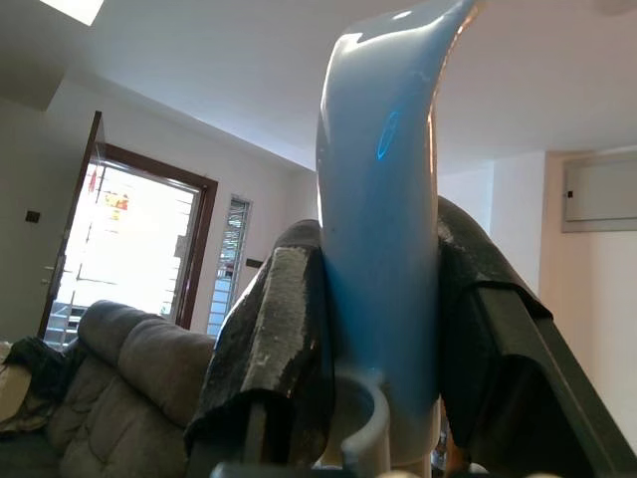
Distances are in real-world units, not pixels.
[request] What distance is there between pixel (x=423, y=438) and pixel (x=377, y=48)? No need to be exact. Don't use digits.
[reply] Sixty-eight millimetres.
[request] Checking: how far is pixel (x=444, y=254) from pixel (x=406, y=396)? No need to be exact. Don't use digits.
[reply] Twenty-five millimetres.
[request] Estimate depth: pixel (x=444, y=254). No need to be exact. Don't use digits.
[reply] Seventy millimetres.
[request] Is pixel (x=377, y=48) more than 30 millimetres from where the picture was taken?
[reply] Yes.
